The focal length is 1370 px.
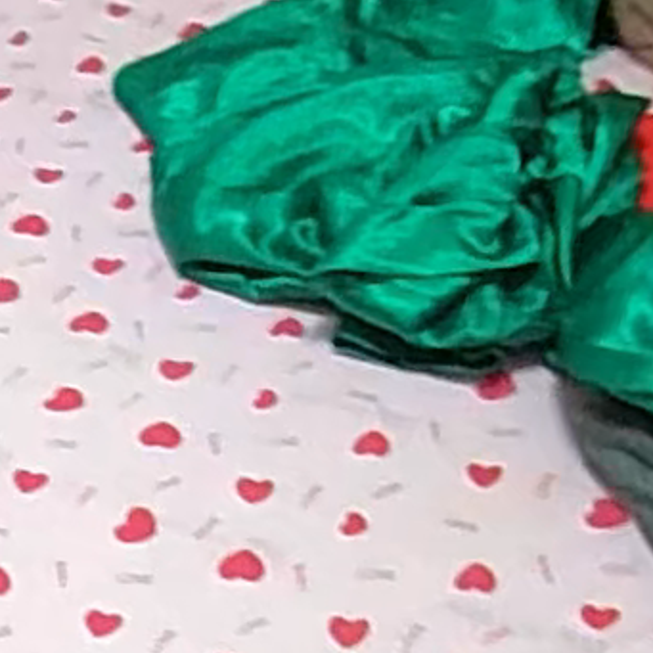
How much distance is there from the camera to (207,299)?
0.80 metres

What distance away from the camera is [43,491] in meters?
0.70

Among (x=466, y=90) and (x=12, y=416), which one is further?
(x=466, y=90)

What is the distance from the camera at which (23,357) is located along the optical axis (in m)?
0.77

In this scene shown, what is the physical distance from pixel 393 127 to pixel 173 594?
325mm

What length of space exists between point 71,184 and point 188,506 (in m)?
0.28

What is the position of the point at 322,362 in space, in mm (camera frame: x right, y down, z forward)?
(-2, 20, 763)

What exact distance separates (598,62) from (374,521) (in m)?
0.42

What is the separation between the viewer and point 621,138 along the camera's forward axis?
832mm

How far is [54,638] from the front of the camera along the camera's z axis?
24.95 inches

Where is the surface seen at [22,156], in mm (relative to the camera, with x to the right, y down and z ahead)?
(-198, -111, 891)

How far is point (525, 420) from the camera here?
0.73 m

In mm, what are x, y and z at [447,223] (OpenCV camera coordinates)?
(65, -55, 761)

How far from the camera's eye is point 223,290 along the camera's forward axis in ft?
2.62

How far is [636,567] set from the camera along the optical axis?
0.67 metres

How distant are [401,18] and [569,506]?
42.4 centimetres

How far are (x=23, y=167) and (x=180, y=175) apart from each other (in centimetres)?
11.2

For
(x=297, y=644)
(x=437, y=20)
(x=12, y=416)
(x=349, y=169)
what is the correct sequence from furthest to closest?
(x=437, y=20), (x=349, y=169), (x=12, y=416), (x=297, y=644)

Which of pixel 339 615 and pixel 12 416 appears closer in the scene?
pixel 339 615

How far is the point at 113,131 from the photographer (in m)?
0.91

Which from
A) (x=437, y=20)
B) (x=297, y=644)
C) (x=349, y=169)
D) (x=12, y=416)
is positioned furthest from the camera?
(x=437, y=20)

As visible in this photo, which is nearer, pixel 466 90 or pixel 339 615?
pixel 339 615

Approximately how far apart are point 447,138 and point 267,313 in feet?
0.47
